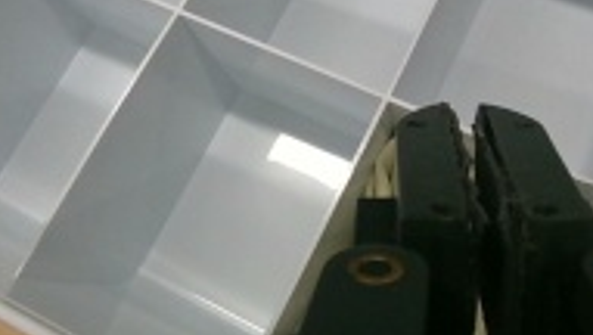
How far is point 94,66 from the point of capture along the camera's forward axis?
0.805 feet

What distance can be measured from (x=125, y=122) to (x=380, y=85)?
8.2 centimetres

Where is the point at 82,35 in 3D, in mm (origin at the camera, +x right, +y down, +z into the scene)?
(-73, -46, 245)

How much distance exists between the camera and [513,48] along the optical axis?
0.693 feet

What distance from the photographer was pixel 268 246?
0.214m

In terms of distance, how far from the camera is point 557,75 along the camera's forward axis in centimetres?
20.5

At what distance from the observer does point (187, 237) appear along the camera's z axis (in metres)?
0.221

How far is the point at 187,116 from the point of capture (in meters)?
0.206

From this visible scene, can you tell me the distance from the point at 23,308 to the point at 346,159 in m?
0.101

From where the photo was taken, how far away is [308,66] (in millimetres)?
169

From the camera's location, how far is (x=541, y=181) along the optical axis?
7.9cm

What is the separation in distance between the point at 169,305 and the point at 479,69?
12.0 cm

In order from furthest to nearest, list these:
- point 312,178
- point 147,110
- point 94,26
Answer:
point 94,26
point 312,178
point 147,110

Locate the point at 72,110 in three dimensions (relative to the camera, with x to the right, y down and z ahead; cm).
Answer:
(-7.4, -2.0, 24.2)

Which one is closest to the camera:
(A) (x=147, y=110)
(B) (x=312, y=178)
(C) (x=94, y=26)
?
(A) (x=147, y=110)

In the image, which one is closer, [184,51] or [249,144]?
[184,51]

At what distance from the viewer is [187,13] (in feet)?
0.587

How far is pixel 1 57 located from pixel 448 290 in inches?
7.31

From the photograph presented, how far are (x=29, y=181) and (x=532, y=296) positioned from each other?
201 millimetres

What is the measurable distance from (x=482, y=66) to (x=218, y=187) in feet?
0.307

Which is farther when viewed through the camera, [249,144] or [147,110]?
[249,144]

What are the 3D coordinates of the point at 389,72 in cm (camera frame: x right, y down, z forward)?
(3.1, -3.1, 22.1)

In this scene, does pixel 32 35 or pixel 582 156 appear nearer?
pixel 582 156
